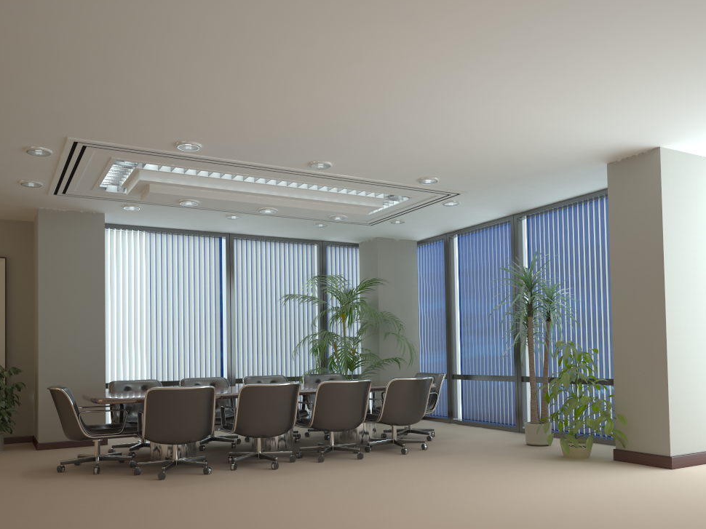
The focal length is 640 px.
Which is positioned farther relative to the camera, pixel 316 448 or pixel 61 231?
pixel 61 231

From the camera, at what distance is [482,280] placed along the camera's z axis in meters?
9.81

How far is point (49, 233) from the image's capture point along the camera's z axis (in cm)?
819

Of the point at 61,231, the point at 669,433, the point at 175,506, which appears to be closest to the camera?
the point at 175,506

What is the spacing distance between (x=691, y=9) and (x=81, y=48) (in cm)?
361

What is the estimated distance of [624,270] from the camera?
21.2ft

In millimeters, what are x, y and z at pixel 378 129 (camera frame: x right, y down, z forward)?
(214, -1146, 5639)

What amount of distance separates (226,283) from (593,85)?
650cm

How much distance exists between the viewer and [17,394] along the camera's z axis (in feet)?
28.0

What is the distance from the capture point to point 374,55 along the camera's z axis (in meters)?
4.30

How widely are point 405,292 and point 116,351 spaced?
467 centimetres

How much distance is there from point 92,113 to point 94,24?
1433mm

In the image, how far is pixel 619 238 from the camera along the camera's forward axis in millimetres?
6569

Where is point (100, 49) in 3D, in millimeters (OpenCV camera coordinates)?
(-1572, -1325, 4143)

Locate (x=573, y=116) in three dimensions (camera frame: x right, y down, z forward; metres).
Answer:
(1.81, -1.20, 5.44)

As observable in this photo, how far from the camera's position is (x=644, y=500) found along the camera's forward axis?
4604 mm

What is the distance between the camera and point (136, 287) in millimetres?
9366

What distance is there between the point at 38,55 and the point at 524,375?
6.92 m

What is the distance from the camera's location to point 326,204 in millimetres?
7852

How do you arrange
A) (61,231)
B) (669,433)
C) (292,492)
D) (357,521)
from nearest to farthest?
(357,521) < (292,492) < (669,433) < (61,231)

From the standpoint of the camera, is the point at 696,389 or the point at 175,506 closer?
the point at 175,506

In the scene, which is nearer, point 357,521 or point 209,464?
point 357,521

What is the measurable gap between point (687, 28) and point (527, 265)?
520 centimetres
